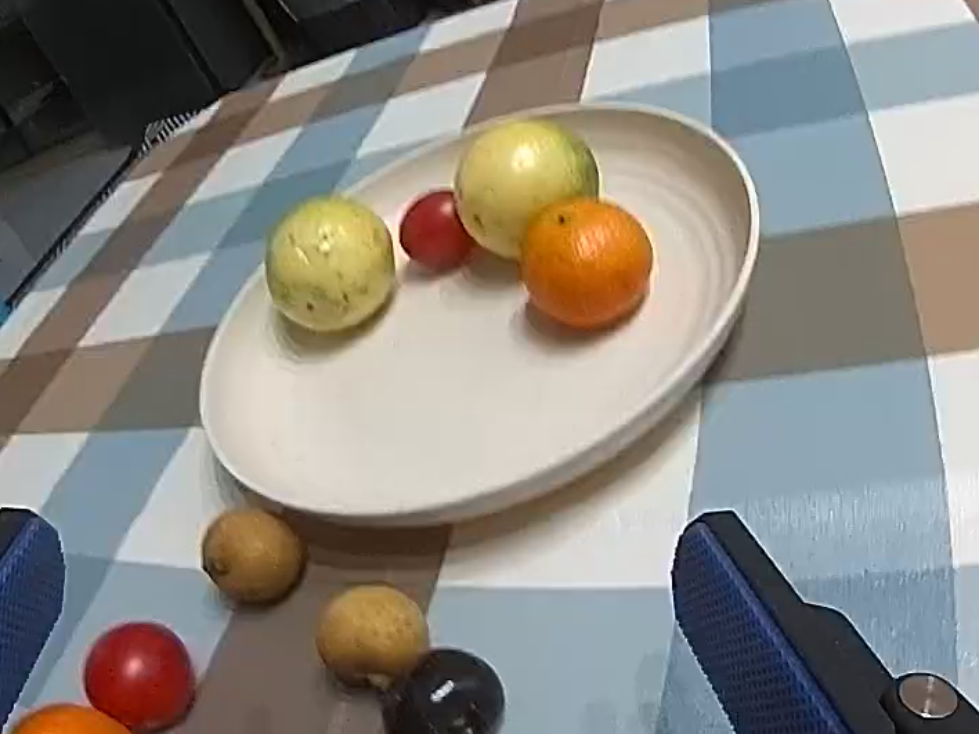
estimated width of the small orange near [586, 255] - 0.04 metres
the pale yellow fruit near [517, 167] camera range - 0.28 metres
nearer to lens (the plate near [455, 404] / the small red tomato near [140, 679]) - the small red tomato
the small orange near [586, 255] z distance from camera - 0.25 metres
